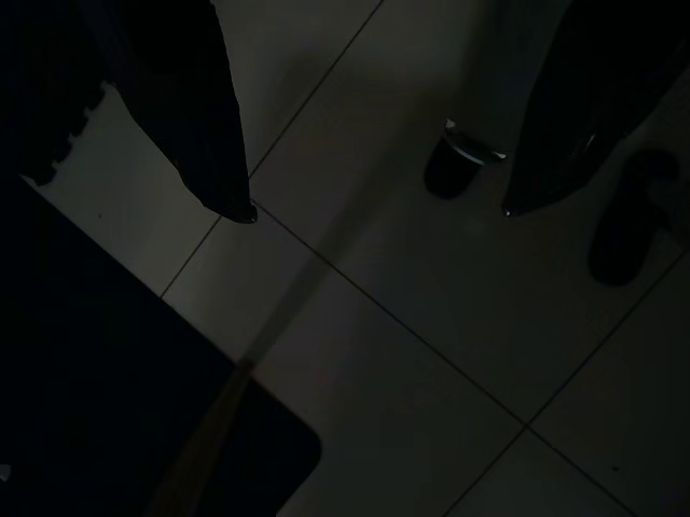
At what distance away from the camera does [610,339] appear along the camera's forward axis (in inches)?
24.39

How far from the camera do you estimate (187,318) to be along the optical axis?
72.3 cm

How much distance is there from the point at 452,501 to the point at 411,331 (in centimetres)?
27.8

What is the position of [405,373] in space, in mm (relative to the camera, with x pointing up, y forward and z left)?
(-167, 670, -95)

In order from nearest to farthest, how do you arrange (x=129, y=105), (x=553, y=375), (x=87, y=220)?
(x=129, y=105) < (x=553, y=375) < (x=87, y=220)

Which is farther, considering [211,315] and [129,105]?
[211,315]

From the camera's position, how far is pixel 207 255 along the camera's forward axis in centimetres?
71.5

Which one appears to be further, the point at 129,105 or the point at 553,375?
the point at 553,375

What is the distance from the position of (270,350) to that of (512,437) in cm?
40.3

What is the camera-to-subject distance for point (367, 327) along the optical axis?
0.676 metres

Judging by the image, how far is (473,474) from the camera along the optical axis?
2.163 feet

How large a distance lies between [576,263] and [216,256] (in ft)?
1.846

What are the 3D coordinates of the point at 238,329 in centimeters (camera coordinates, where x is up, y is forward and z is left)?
(-10.3, 70.9, 17.7)

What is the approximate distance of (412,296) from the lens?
66.4 cm

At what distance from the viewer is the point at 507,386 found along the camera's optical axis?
2.122 ft

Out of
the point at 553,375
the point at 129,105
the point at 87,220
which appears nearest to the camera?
the point at 129,105

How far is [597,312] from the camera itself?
62.1 centimetres

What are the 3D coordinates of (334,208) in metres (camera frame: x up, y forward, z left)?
(0.093, 0.676, 0.017)

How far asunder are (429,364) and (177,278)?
443 mm

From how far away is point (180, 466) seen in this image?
469 millimetres

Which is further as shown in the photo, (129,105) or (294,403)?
(294,403)

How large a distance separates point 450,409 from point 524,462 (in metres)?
0.136

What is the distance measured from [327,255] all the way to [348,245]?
0.127 feet
